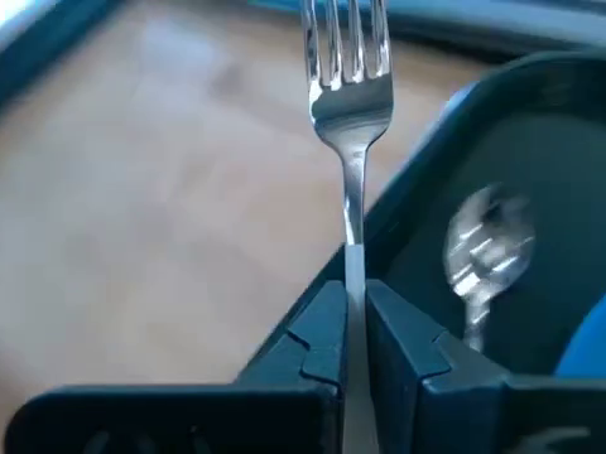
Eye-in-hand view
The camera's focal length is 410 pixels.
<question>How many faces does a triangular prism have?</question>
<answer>Five faces</answer>
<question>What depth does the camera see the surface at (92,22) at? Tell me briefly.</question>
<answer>That's 43.4 cm.</answer>
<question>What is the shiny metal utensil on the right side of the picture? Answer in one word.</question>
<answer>Spoon</answer>
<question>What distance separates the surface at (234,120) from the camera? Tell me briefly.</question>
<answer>30.9 cm or so.</answer>
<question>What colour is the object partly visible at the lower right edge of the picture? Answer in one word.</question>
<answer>Blue</answer>
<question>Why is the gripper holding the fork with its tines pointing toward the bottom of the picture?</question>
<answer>It isn't; the fork's tines point toward the top of the picture.</answer>
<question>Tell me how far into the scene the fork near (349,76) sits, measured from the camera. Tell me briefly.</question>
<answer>It's roughly 12.0 cm from the lens.</answer>
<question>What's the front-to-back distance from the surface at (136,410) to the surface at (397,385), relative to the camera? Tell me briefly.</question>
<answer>Approximately 3.5 cm.</answer>
